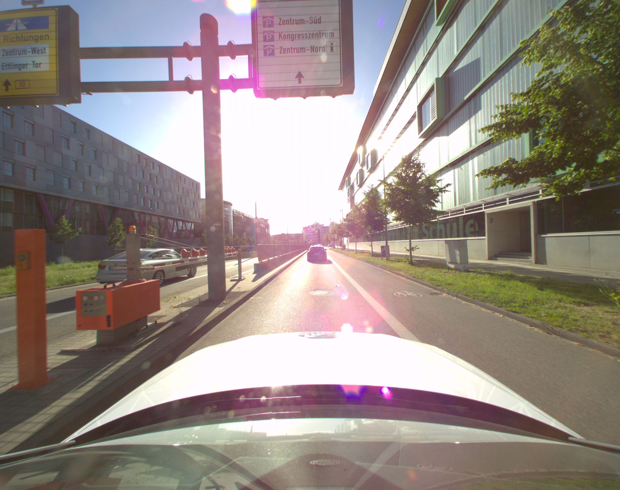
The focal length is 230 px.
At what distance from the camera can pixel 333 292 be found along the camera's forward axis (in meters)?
7.28

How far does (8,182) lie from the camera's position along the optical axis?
3544 cm

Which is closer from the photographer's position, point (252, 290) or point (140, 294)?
point (140, 294)

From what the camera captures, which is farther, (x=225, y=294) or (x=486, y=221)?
(x=486, y=221)

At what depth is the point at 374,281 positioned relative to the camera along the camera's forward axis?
9.17 meters

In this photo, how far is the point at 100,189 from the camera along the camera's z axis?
5049 centimetres

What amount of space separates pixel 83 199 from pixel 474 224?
67.1 meters

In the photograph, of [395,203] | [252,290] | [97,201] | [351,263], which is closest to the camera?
[252,290]

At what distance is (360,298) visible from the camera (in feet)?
21.3

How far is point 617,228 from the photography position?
27.2ft

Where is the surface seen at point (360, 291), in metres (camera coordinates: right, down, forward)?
(1.48, 1.51, 7.44)

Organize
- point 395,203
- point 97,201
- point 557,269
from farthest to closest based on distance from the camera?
1. point 97,201
2. point 395,203
3. point 557,269

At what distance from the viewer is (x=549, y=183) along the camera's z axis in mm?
4951

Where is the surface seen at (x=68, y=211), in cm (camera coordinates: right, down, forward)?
(-4676, -606, 4410)

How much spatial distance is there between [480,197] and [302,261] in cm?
1405

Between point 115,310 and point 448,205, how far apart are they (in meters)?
21.0

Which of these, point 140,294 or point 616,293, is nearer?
point 140,294

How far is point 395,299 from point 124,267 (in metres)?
6.02

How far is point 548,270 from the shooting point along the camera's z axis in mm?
9041

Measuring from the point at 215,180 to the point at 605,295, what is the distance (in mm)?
9010

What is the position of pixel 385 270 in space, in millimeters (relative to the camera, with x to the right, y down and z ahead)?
(3949, 1475, 12904)

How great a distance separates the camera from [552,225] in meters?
10.6

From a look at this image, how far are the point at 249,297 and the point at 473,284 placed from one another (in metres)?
6.83
